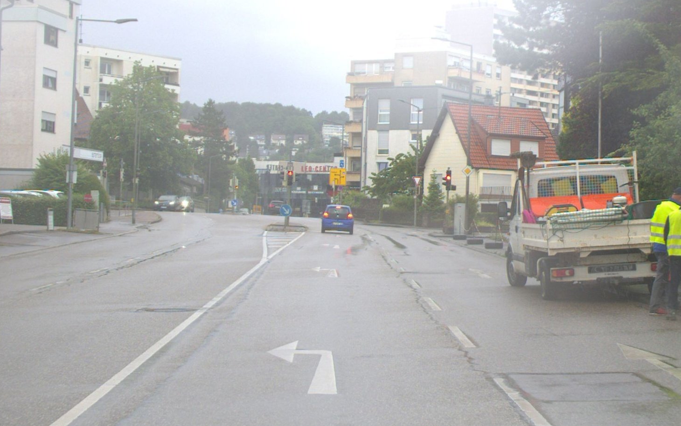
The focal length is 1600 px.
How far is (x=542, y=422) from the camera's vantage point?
37.3 feet

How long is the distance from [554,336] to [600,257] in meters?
5.76

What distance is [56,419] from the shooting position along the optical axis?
11.4 metres

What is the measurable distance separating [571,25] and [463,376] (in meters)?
35.9

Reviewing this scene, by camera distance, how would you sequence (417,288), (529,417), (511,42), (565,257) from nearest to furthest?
(529,417) → (565,257) → (417,288) → (511,42)

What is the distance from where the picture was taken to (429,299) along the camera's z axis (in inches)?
1003

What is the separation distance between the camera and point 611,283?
80.5 ft

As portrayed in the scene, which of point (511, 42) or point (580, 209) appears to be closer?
point (580, 209)

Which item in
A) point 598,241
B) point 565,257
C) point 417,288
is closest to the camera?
point 598,241

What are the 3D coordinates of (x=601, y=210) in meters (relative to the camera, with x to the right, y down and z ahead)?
(4.41, -0.04, 26.92)

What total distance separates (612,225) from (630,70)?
21323 millimetres

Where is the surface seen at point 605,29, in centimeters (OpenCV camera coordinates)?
(773, -531, 4655)

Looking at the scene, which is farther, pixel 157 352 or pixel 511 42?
pixel 511 42

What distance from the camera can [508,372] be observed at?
14.7m

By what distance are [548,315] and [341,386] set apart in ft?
29.4

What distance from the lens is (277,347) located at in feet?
55.2

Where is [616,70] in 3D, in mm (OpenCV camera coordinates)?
(7725, -3953, 44584)

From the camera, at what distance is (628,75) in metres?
43.6

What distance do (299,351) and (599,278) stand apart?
907 cm

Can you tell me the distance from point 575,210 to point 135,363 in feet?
41.1

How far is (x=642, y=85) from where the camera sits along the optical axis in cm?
4291

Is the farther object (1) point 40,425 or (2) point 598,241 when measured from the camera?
(2) point 598,241

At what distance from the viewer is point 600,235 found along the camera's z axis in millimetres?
24102
